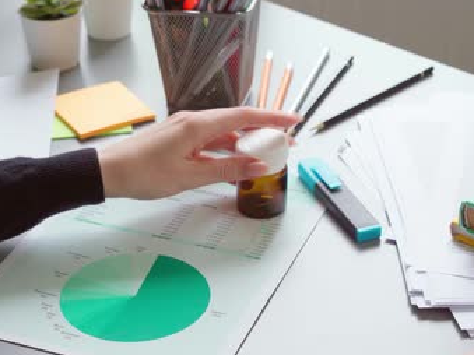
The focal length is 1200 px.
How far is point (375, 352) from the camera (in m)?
0.790
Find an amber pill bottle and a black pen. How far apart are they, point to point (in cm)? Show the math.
Amber pill bottle: pixel (270, 183), depth ~ 89.8 cm
Black pen: pixel (372, 101), depth ~ 102.4 cm
Offset across the image ~ 11.6 cm
Depth offset = 102.4 - 89.8 = 12.6 cm
Total distance = sqrt(offset across the image**2 + depth offset**2) = sqrt(11.6**2 + 12.6**2) = 17.1 cm
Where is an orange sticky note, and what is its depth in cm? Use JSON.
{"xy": [101, 109], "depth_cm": 101.5}
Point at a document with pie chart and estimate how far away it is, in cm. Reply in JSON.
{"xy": [144, 283], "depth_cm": 83.8}
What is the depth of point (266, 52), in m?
1.095
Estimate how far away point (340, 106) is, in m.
1.021
